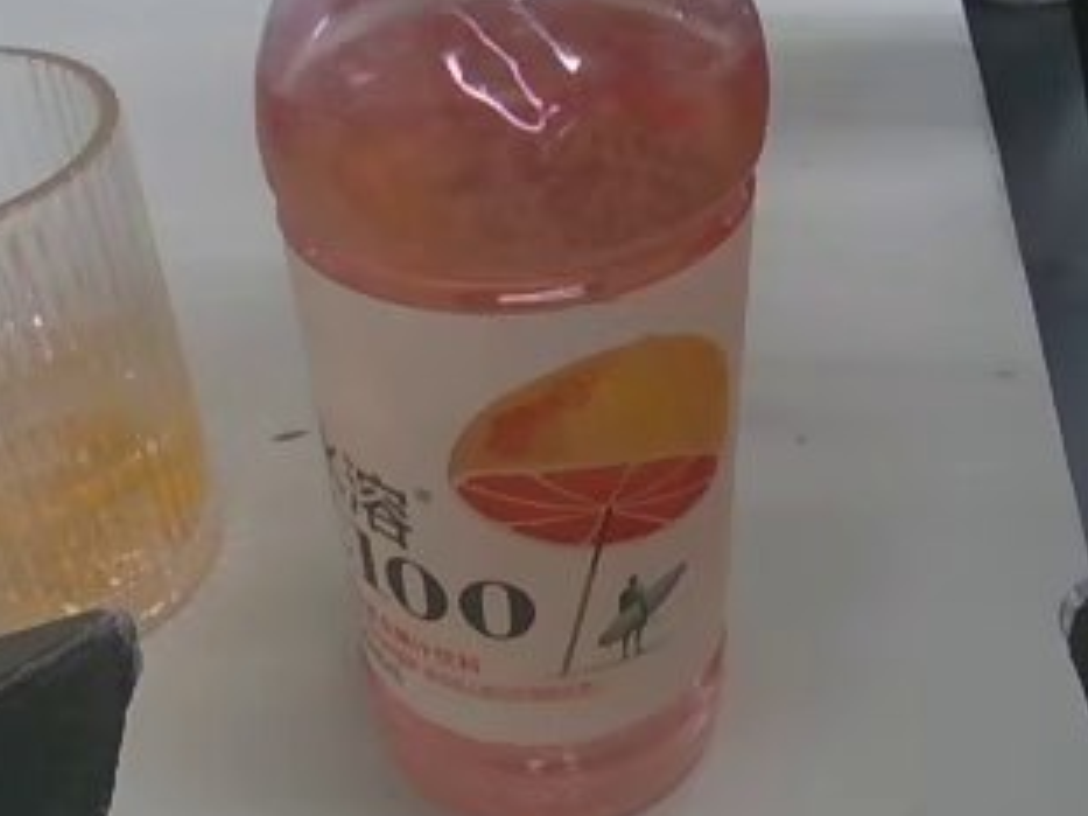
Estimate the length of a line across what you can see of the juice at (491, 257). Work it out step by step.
Physical size: about 5.7 cm
Endpoints: (288, 257), (750, 257)
Size in the image = 750 - 288 = 462 px
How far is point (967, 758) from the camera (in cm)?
23.3
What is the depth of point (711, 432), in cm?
18.6
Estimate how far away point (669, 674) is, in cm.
21.3
